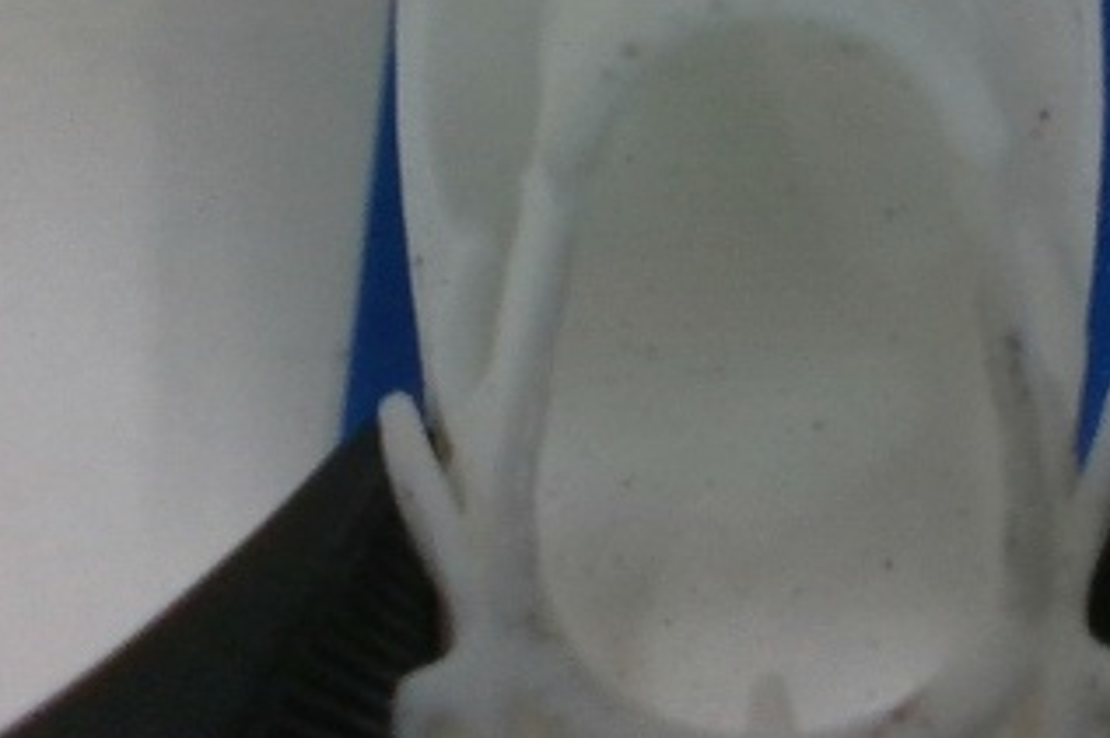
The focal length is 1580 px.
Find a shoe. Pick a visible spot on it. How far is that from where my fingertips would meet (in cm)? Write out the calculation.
Where the fingertips would meet: at (757, 568), depth ~ 11.9 cm
Shoe: at (751, 40), depth ~ 13.0 cm
Forward = object depth - fingertip depth = 13.0 - 11.9 = 1.1 cm
Right of the fingertips ~ 0.0 cm
Down from the fingertips ~ -4.0 cm
Distance = sqrt(forward**2 + right**2 + down**2) = sqrt(1.1**2 + 0.0**2 + (-4.0)**2) = 4.1 cm
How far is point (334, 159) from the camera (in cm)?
14.6
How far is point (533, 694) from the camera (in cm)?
10.6
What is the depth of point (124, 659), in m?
0.085
